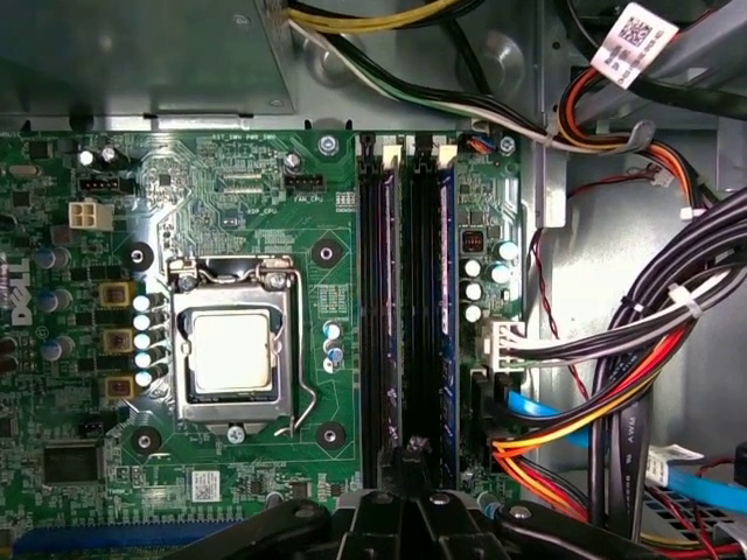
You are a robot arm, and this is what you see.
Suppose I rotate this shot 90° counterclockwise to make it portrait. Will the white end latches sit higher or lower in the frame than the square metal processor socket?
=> higher
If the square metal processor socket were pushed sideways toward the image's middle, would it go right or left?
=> right
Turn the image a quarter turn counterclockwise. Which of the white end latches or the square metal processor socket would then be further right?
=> the square metal processor socket
